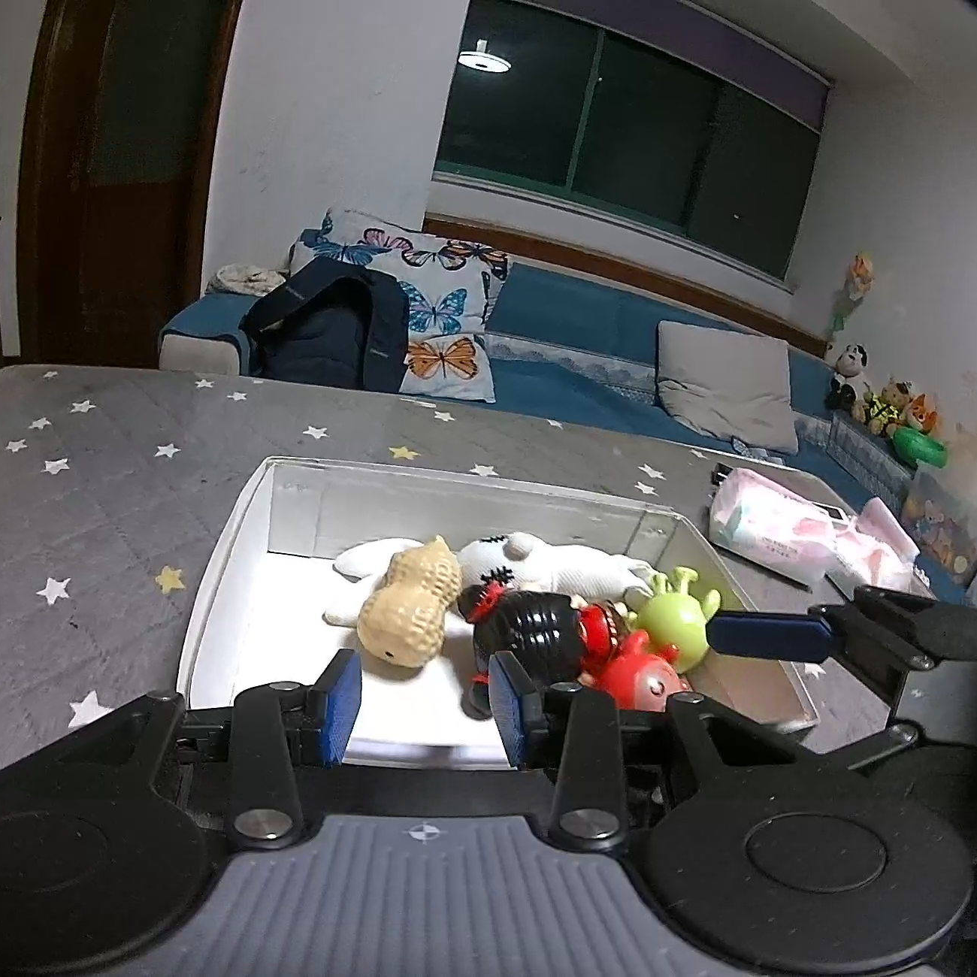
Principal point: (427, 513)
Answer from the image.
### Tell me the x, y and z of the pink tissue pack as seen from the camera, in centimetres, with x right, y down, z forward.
31.3, -0.4, 44.1

